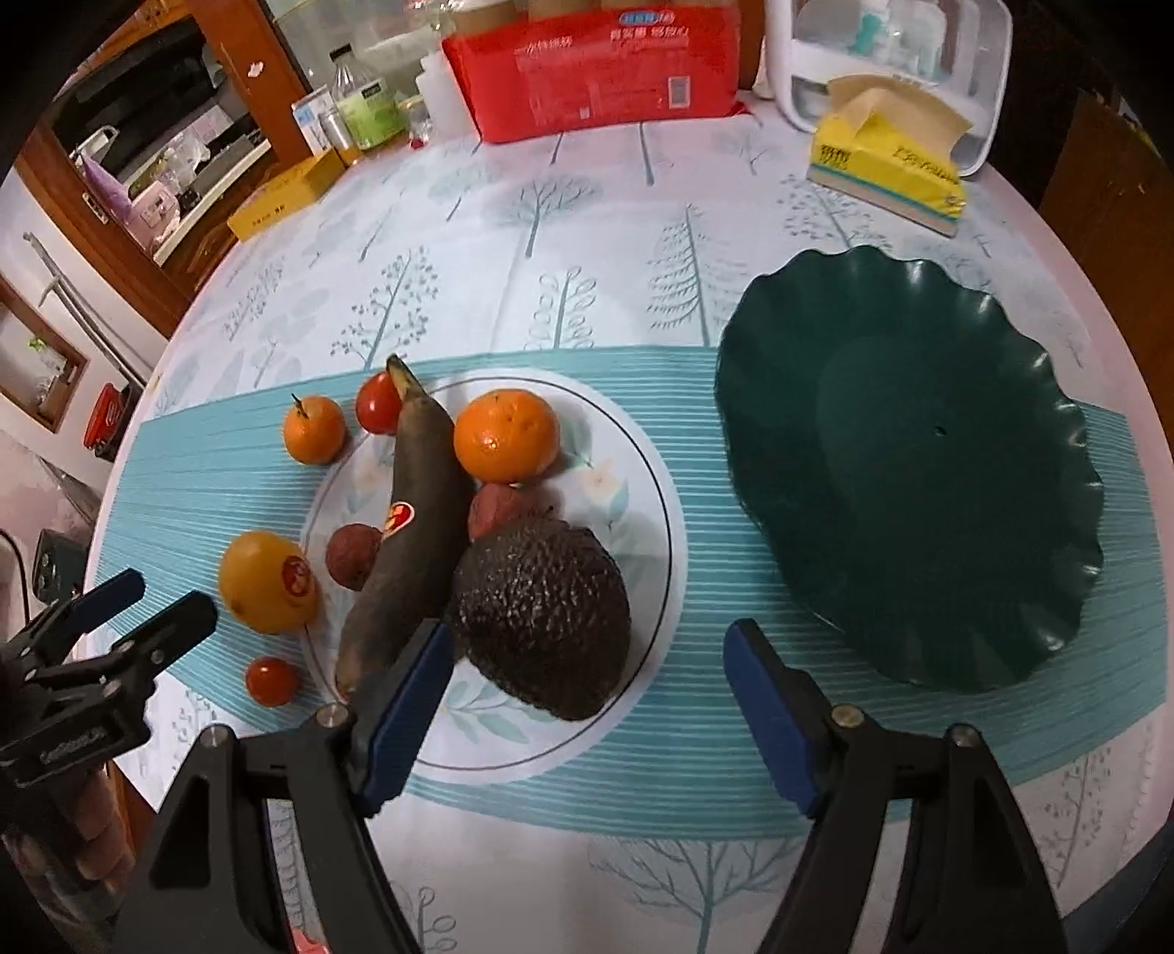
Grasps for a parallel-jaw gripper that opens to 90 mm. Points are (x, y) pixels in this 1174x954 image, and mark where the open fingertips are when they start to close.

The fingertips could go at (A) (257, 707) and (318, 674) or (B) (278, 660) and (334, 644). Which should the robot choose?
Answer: A

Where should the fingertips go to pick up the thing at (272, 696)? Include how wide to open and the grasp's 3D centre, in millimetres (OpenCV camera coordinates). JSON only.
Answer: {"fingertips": [[247, 697], [329, 677]], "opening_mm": 70, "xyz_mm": [-158, 95, 179]}

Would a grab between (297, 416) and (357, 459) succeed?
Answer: Yes

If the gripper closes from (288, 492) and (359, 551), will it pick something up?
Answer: No

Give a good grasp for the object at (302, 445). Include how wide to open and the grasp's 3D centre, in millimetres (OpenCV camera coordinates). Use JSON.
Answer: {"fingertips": [[293, 481], [354, 396]], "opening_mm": 62, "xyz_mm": [-155, -39, 226]}

